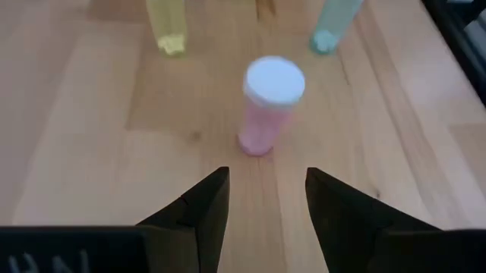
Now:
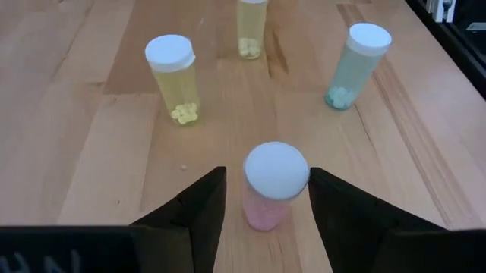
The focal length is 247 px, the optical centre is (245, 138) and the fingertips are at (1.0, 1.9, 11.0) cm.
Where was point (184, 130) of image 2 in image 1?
[171, 60]
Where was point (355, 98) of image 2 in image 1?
[338, 43]
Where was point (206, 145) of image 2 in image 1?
[192, 75]
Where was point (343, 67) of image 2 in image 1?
[329, 10]
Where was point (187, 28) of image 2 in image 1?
out of view
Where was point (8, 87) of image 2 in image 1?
out of view
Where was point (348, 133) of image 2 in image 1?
[329, 77]
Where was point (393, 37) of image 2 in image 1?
out of view
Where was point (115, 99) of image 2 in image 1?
[99, 27]
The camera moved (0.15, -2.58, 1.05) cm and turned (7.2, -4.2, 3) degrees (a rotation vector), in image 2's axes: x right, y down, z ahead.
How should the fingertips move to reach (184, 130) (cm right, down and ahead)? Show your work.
Match in image 1: (171, 60)
Lens distortion: small
With the camera's turn undone = (171, 60) rotated by (-7.2, 4.2, -3) degrees = (189, 97)
Parallax in y = 97 - 130 = -33 px
Pixels from centre = 97 - 138 = -41 px
Depth = (focal length * move down - pixels from centre * move ahead) / parallax = (247 * (-2.58) - (-41) * 1.05) / (-33) = (-637.26 - (-43.05)) / (-33) = -594.21 / (-33) = 18.0 cm
Right of the camera = (x - centre x) * depth / focal length = (184 - 245) * 18.0 / 247 = -4.4 cm
Down from the camera = (y - centre y) * depth / focal length = (130 - 138) * 18.0 / 247 = -0.6 cm
From the fingertips = (right, down, depth) - fingertips = (-4.4, -0.6, 18.0) - (1.0, 1.9, 11.0) = (-5.4, -2.5, 7.0) cm
Would the fingertips close on that exact spot? no
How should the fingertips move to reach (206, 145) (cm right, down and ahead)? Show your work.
Match in image 1: (192, 75)
Lens distortion: small
With the camera's turn undone = (192, 75) rotated by (-7.2, 4.2, -3) degrees = (209, 110)
Parallax in y = 110 - 145 = -35 px
Pixels from centre = 110 - 138 = -28 px
Depth = (focal length * move down - pixels from centre * move ahead) / parallax = (247 * (-2.58) - (-28) * 1.05) / (-35) = (-637.26 - (-29.4)) / (-35) = -607.86 / (-35) = 17.4 cm
Right of the camera = (x - centre x) * depth / focal length = (206 - 245) * 17.4 / 247 = -2.7 cm
Down from the camera = (y - centre y) * depth / focal length = (145 - 138) * 17.4 / 247 = 0.5 cm
From the fingertips = (right, down, depth) - fingertips = (-2.7, 0.5, 17.4) - (1.0, 1.9, 11.0) = (-3.7, -1.4, 6.4) cm
Would the fingertips close on that exact spot? no
